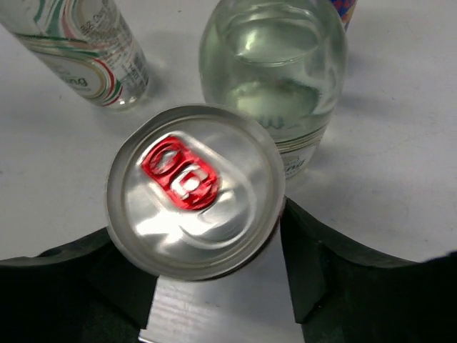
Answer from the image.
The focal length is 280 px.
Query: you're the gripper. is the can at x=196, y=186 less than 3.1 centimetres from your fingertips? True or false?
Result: False.
